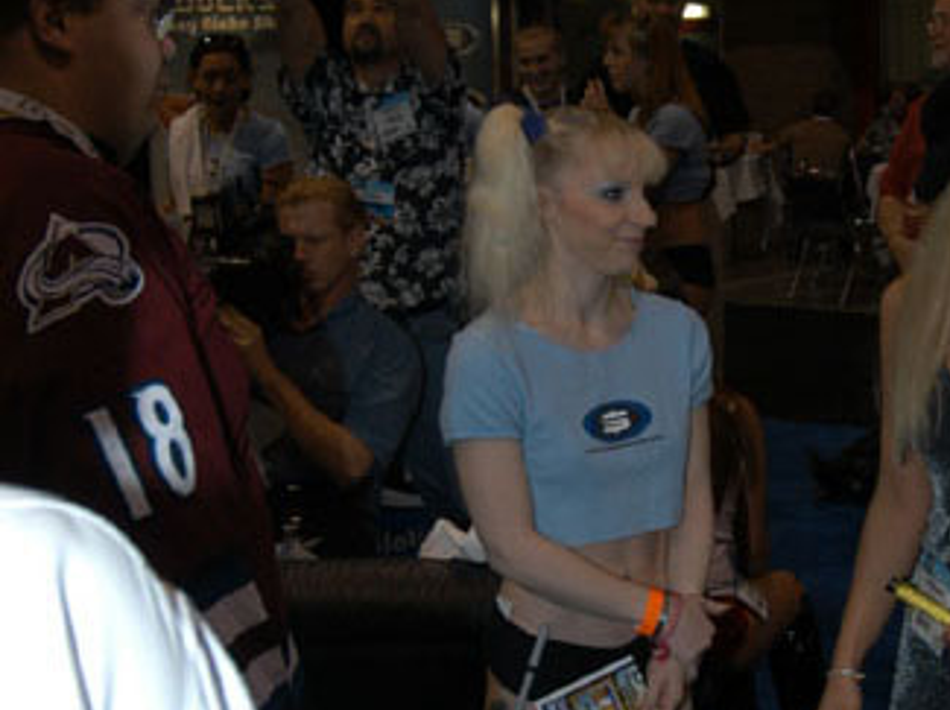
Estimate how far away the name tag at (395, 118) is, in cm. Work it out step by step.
Edges: (387, 87), (387, 146)
Physical span ≈ 15.1 cm
Span in the image = 146 - 87 = 59 px
Focal length ≈ 1980 px
Distance from the camera = focal length · physical span / span in the image = 1980 · 15.1 / 59 = 506.7 cm
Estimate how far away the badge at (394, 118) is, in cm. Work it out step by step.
Edges: (387, 87), (387, 147)
Physical span ≈ 15.4 cm
Span in the image = 147 - 87 = 60 px
Distance from the camera = focal length · physical span / span in the image = 1980 · 15.4 / 60 = 508.2 cm
